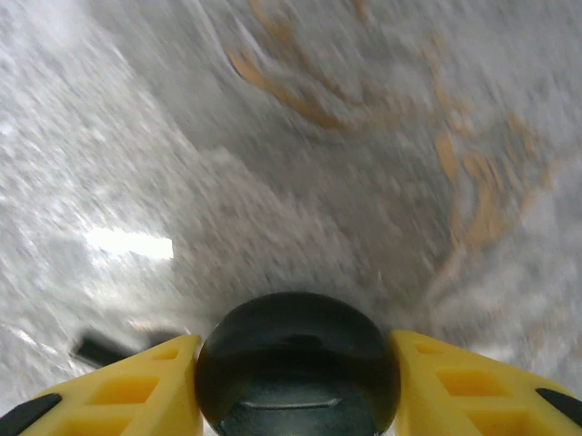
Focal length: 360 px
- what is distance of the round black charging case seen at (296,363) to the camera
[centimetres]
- 7.2 cm
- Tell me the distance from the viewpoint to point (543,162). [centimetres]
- 7.3 cm
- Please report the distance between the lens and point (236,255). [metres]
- 0.087 m
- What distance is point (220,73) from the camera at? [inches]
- 2.7 in
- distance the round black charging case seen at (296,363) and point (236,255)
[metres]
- 0.029 m
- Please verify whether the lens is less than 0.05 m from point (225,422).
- no
